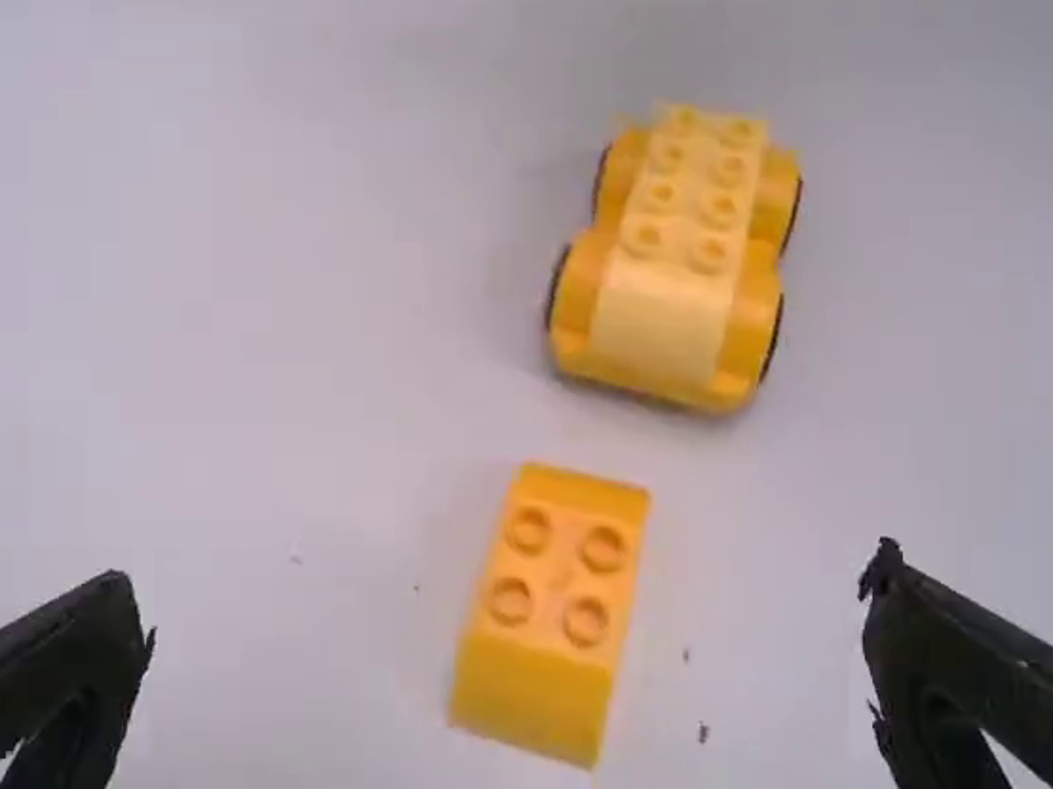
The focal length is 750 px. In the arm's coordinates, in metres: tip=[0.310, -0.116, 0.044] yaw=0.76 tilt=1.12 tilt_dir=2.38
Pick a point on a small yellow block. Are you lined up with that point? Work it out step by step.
Small yellow block: at (552, 609)
Where the gripper would land if lowered vertically: (539, 716)
Offset right in the picture ≈ 0.004 m
Offset up in the picture ≈ 0.018 m
Picture right, in the arm's axes = (cos(yaw), sin(yaw)) = (cos(0.76), sin(0.76)) = (0.725, 0.689)
Picture up, in the arm's axes = (-sin(yaw), cos(yaw)) = (-0.689, 0.725)
Move = offset right × picture right + offset up × picture up = 0.004 × (0.725, 0.689) + 0.018 × (-0.689, 0.725) = (-0.010, 0.016) m
Target = tip + move = (0.310, -0.116) + (-0.010, 0.016) = (0.300, -0.100) m
Distance to move = √((-0.010)² + 0.016²) = 0.019 m
Lined up (within 0.02 m)? 0.019 < 0.02, so yes
